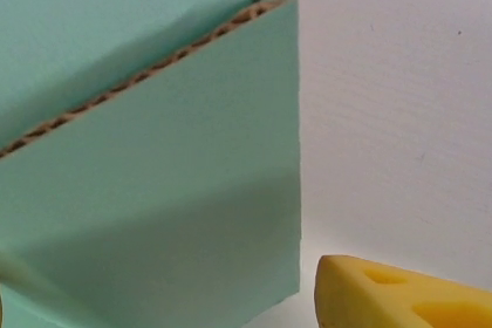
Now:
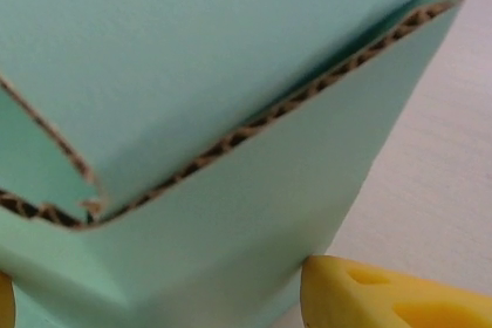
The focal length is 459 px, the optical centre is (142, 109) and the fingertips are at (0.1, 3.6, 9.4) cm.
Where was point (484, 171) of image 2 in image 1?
[414, 155]
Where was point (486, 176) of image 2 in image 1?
[417, 159]
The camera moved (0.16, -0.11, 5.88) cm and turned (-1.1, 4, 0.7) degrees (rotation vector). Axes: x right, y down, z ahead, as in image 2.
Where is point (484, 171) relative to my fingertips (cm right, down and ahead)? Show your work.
In image 1: (414, 155)
Lens distortion: small
Without the rotation = (414, 155) rotated by (1.1, -4, -0.7) degrees = (372, 142)
Disparity in x = 372 - 484 = -112 px
Pixels from centre = 372 - 142 = 230 px
Depth = (focal length × move right - pixels from centre × move ahead) / disparity = (459 × 0.16 - 230 × 5.88) / (-112) = (73.44 - 1352.4) / (-112) = -1278.96 / (-112) = 11.4 cm
Right of the camera = (x - centre x) × depth / focal length = (484 - 142) × 11.4 / 459 = 8.5 cm
Down from the camera = (y - centre y) × depth / focal length = (171 - 109) × 11.4 / 459 = 1.5 cm
From the fingertips = (right, down, depth) - fingertips = (8.5, 1.5, 11.4) - (0.1, 3.6, 9.4) = (8.4, -2.1, 2.0) cm
If I closed now, would that point be between the fingertips? no
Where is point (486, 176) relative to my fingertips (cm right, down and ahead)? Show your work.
In image 1: (417, 159)
Lens distortion: small
Without the rotation = (417, 159) rotated by (1.1, -4, -0.7) degrees = (375, 145)
Disparity in x = 375 - 486 = -111 px
Pixels from centre = 375 - 142 = 233 px
Depth = (focal length × move right - pixels from centre × move ahead) / disparity = (459 × 0.16 - 233 × 5.88) / (-111) = (73.44 - 1370.04) / (-111) = -1296.6 / (-111) = 11.7 cm
Right of the camera = (x - centre x) × depth / focal length = (486 - 142) × 11.7 / 459 = 8.8 cm
Down from the camera = (y - centre y) × depth / focal length = (176 - 109) × 11.7 / 459 = 1.7 cm
From the fingertips = (right, down, depth) - fingertips = (8.8, 1.7, 11.7) - (0.1, 3.6, 9.4) = (8.7, -1.9, 2.3) cm
If I closed now, would that point be between the fingertips? no
